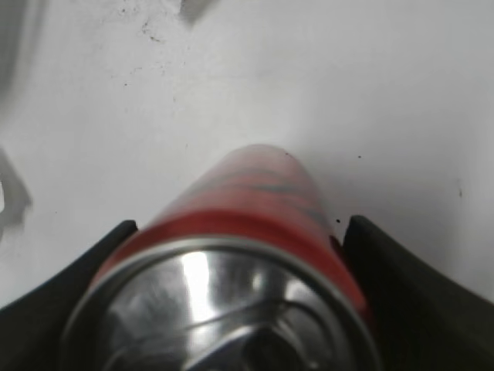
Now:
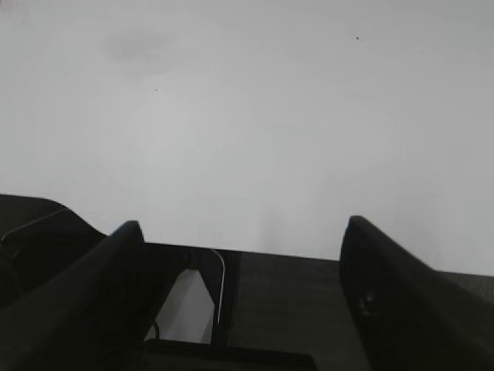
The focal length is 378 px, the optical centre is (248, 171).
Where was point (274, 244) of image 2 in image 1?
out of view
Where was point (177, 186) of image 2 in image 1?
out of view
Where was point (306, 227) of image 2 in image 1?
out of view
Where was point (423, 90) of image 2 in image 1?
out of view
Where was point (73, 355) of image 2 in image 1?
on the gripper
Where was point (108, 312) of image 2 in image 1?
on the gripper
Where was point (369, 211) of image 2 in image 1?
out of view
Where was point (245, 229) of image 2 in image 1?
out of view
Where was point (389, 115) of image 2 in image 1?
out of view
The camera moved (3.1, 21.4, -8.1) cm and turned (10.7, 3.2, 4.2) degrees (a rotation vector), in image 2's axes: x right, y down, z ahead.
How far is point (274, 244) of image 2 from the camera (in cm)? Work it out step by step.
In image 1: out of view, so can't triangulate
Depth ≈ 27.0 cm
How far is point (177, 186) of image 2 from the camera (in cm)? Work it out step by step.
In image 1: out of view, so can't triangulate
Depth ≈ 27.4 cm
